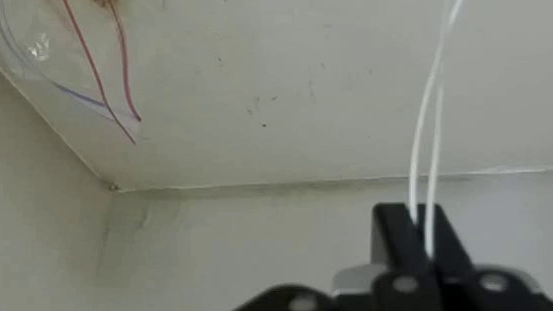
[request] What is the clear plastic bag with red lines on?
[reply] The bag is on a pale, off-white surface with a few small dark marks.
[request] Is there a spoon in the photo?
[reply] No, there is no spoon in view.
[request] Between the spot at pixel 277,90 and pixel 468,267, which is at greater depth? Format: JSON
[reply] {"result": "spot at pixel 277,90"}
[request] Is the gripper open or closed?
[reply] Closed or nearly closed
[request] What is the Euclidean distance between the spot at pixel 277,90 and pixel 61,216? Report lengths in metres. Round it. Format: JSON
[reply] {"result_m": 0.21}
[request] i need the depth for pixel 61,216
Report lengths in metres. Round it. Format: JSON
[reply] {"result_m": 0.61}
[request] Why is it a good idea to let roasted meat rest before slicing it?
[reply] Resting helps the meat keep more of its juices when it is cut.
